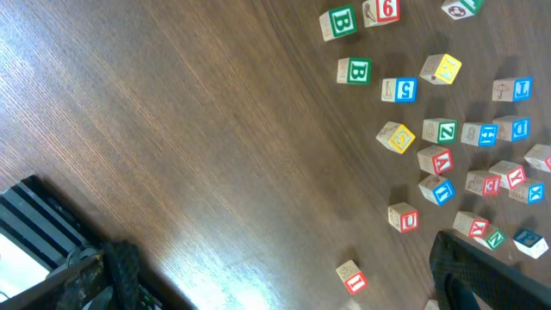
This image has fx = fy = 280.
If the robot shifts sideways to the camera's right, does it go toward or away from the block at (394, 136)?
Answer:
Toward.
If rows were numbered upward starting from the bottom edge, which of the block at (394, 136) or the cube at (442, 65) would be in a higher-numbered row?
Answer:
The cube.
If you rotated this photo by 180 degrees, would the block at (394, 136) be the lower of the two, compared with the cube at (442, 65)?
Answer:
No.
